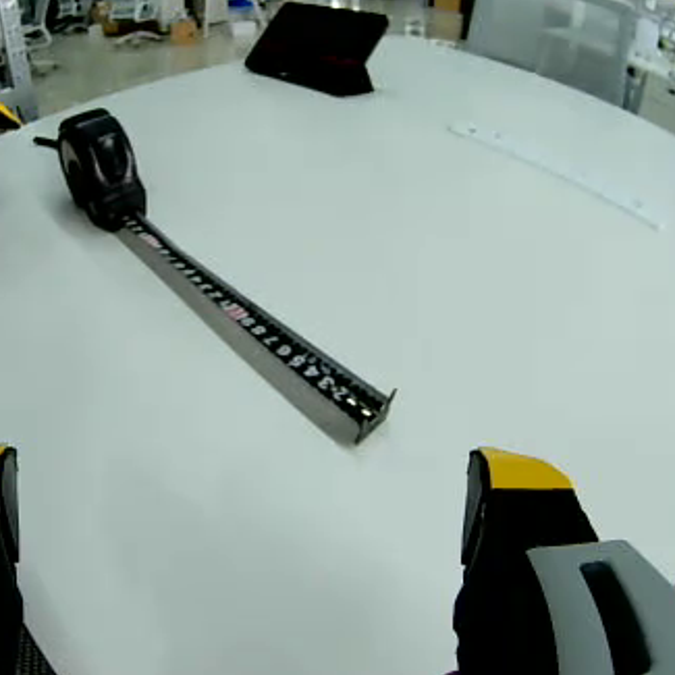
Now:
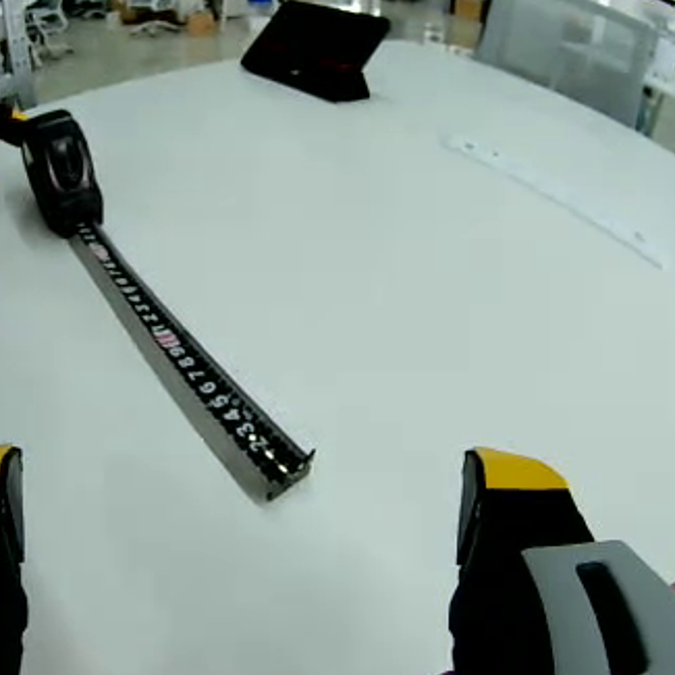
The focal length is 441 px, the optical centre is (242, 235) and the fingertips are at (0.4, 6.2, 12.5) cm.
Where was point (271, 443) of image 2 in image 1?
[351, 391]
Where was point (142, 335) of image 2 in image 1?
[211, 313]
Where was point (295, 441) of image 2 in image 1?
[377, 386]
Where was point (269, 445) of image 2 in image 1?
[350, 393]
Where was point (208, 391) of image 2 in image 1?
[285, 353]
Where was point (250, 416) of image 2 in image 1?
[328, 370]
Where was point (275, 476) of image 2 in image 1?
[362, 420]
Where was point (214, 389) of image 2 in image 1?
[290, 351]
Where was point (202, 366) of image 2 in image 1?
[274, 332]
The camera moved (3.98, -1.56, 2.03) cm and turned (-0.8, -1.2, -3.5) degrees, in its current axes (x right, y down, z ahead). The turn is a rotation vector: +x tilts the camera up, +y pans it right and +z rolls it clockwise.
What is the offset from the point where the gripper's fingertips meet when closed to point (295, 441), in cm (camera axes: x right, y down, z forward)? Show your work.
Same point in image 1: (377, 386)
Lens distortion: large, but it mostly cancels out here
Without the rotation = (377, 386) rotated by (0.8, 1.2, 3.5) degrees = (377, 388)
Disparity in x = 377 − 295 = 82 px
Pixels from centre = 377 − 242 = 135 px
Depth = (focal length × move right − pixels from centre × move ahead) / disparity = (441 × 3.98 − 135 × 2.03) / 82 = (1755.18 − 274.05) / 82 = 1481.13 / 82 = 18.1 cm
Right of the camera ≈ 2.4 cm
Down from the camera ≈ 9.2 cm
Offset = (right, down, depth) − fingertips = (2.4, 9.2, 18.1) − (0.4, 6.2, 12.5) = (2.0, 3.0, 5.6) cm
Between the fingers? no
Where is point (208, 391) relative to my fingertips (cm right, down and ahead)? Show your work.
Same point in image 1: (285, 353)
Lens distortion: small
Without the rotation = (285, 353) rotated by (0.8, 1.2, 3.5) degrees = (287, 349)
Disparity in x = 287 − 208 = 79 px
Pixels from centre = 287 − 242 = 45 px
Depth = (focal length × move right − pixels from centre × move ahead) / disparity = (441 × 3.98 − 45 × 2.03) / 79 = (1755.18 − 91.35) / 79 = 1663.83 / 79 = 21.1 cm
Right of the camera ≈ -1.7 cm
Down from the camera ≈ 7.8 cm
Offset = (right, down, depth) − fingertips = (-1.7, 7.8, 21.1) − (0.4, 6.2, 12.5) = (-2.1, 1.6, 8.6) cm
Between the fingers? no
